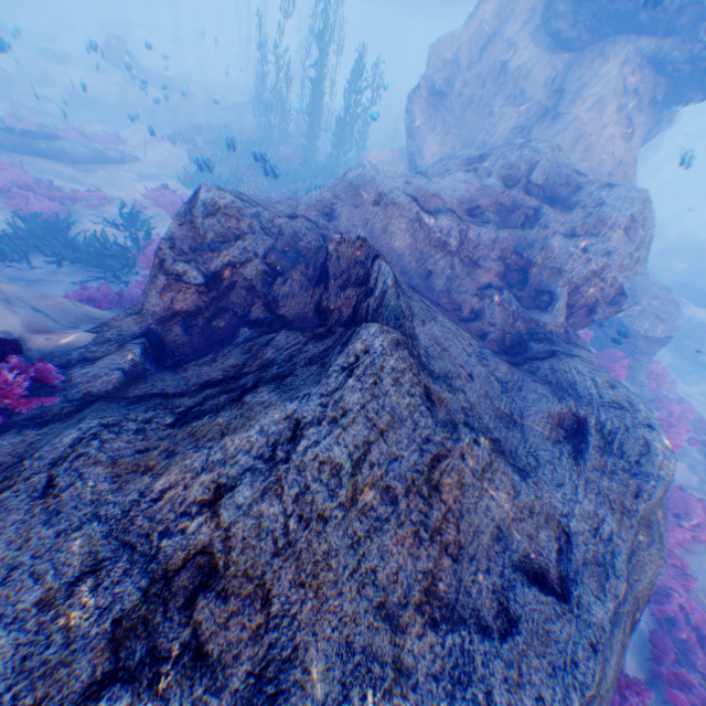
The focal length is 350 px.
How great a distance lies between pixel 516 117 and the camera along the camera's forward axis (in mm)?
13711

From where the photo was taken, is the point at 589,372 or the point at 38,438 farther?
the point at 589,372

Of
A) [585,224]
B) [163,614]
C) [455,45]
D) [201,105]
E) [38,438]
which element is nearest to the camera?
[163,614]

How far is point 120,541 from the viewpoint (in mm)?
2451

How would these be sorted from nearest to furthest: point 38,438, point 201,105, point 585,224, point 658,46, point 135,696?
point 135,696
point 38,438
point 585,224
point 658,46
point 201,105

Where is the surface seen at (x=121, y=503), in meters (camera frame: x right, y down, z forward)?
(-1.68, 1.09, 2.56)

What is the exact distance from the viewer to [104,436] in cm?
288

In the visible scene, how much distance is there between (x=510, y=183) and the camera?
8992 mm

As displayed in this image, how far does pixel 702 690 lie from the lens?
5184 millimetres

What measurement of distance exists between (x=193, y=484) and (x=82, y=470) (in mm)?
849

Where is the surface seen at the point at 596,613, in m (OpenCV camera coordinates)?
(2.13, 2.29, 3.09)

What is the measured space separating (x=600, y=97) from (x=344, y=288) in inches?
522

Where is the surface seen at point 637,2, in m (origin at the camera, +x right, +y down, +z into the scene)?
(8.69, -10.71, 10.80)

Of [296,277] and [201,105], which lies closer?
[296,277]

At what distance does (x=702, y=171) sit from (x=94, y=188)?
7223 centimetres

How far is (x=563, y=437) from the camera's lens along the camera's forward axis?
4.29m

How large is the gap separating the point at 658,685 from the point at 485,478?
563 centimetres

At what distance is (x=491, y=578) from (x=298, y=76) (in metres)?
46.6

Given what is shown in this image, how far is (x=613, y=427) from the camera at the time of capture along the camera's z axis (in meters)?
4.32

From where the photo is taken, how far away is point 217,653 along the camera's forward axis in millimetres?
2213

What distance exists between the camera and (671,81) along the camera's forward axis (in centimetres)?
1180

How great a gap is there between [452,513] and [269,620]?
1674 mm
